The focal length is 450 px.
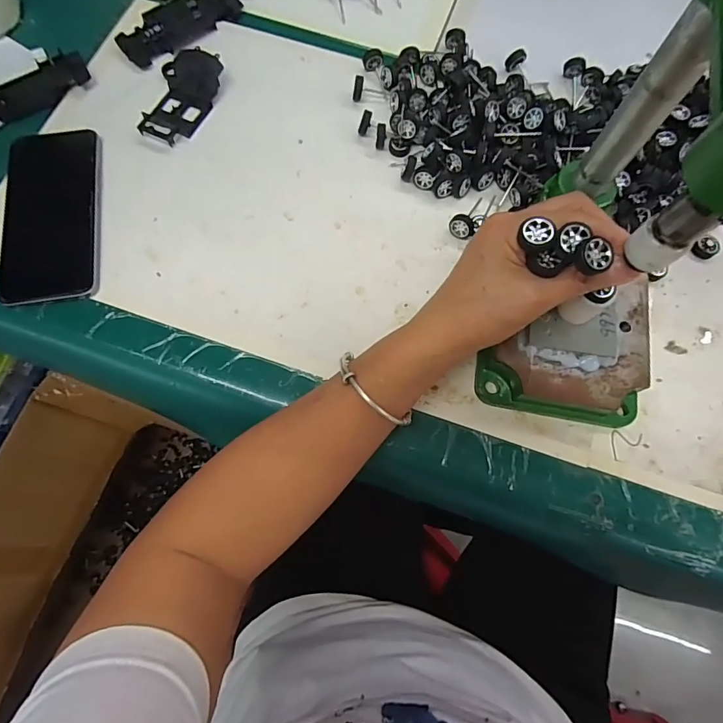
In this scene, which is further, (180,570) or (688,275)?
(688,275)

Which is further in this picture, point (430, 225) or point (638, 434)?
point (430, 225)

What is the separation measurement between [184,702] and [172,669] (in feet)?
0.05

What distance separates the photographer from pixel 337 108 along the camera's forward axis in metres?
0.42

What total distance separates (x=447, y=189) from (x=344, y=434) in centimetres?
23.3

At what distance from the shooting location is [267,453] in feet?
0.91

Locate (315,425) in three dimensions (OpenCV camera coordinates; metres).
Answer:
(-0.028, 0.039, 0.274)

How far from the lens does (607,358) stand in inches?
12.26

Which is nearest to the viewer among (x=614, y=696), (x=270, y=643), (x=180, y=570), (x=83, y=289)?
(x=180, y=570)

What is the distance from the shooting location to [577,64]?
1.383ft

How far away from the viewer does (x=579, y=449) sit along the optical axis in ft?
1.08

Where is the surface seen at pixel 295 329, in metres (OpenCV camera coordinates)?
(-0.052, -0.025, 0.350)

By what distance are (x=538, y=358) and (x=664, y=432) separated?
11.5 cm

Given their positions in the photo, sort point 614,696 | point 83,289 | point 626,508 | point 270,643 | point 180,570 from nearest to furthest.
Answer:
point 180,570 → point 626,508 → point 83,289 → point 270,643 → point 614,696

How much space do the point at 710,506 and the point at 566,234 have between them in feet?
0.76

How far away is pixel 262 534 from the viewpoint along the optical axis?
11.06 inches

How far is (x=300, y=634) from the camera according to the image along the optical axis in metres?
0.41

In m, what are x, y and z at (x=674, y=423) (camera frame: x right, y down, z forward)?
(0.233, 0.046, 0.334)

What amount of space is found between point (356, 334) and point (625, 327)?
0.20 metres

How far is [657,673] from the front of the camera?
99.4cm

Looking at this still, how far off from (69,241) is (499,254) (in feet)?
1.09

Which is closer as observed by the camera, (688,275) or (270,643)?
(688,275)

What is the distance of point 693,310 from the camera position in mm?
361
